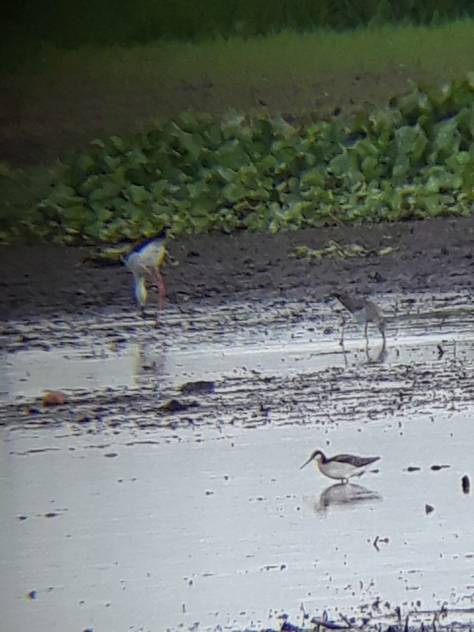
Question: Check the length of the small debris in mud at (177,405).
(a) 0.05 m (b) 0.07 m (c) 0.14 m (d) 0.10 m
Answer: c

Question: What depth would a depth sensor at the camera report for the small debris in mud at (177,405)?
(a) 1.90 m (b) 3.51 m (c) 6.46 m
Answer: b

